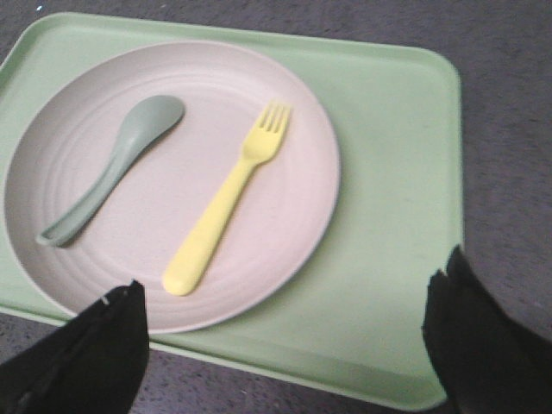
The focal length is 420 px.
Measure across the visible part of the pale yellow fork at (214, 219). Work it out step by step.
Physical size ≈ 15.9 cm
Endpoints: (171, 292), (284, 105)
Size in pixels = √((284 − 171)² + (292 − 105)²) = 218 px
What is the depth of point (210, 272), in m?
0.274
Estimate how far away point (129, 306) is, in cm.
10.5
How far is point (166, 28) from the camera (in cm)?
38.1
